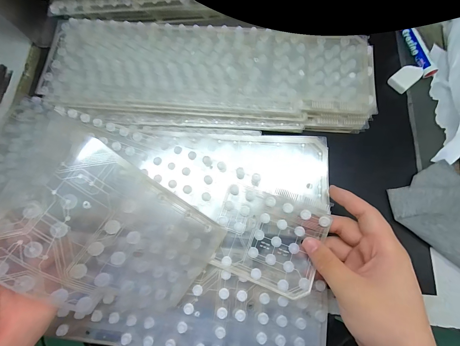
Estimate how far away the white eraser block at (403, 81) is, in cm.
29.9
